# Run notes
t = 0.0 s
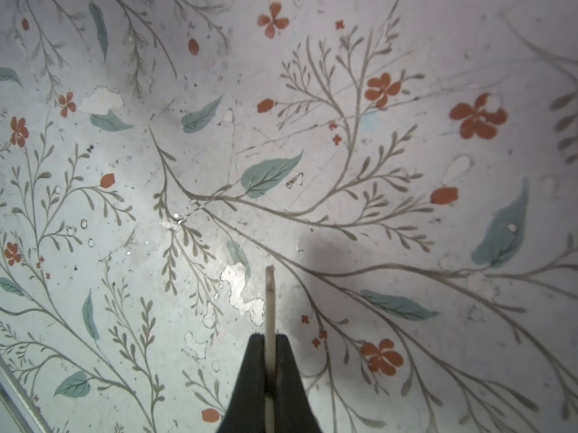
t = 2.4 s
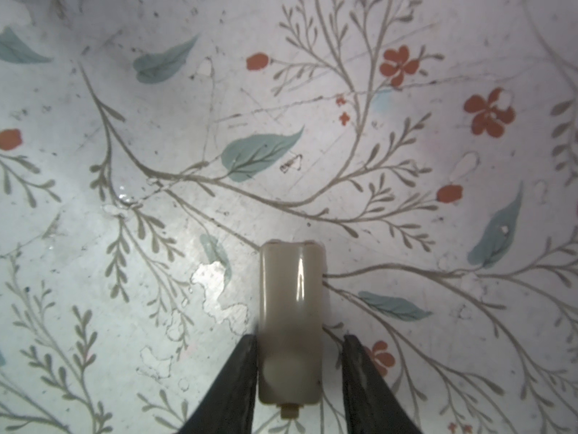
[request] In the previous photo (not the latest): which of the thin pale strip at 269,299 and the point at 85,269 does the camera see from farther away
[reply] the point at 85,269
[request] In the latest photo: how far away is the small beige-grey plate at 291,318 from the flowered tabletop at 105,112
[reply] 10.0 cm
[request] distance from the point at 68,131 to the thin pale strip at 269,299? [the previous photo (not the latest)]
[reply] 15.6 cm
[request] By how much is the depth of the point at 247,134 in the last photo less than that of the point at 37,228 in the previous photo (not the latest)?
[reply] 5.5 cm
